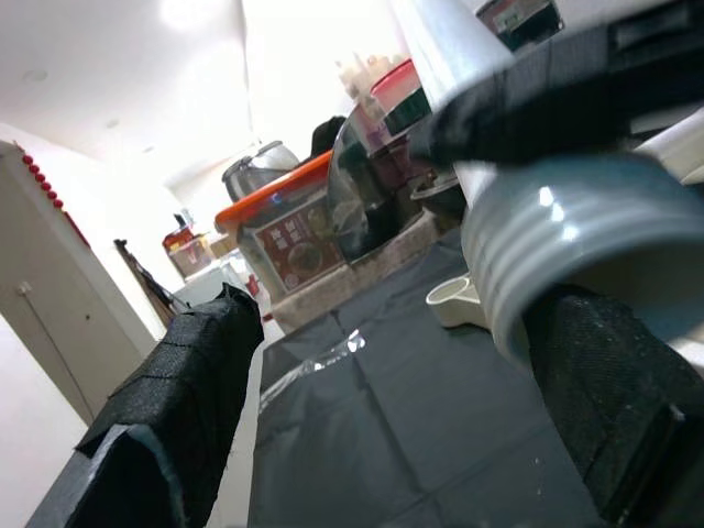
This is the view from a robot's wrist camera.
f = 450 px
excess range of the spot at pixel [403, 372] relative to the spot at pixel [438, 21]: 30.4 centimetres
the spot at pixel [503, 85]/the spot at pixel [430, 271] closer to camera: the spot at pixel [503, 85]
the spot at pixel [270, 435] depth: 51.8 centimetres
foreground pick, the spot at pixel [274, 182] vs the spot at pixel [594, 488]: the spot at pixel [594, 488]
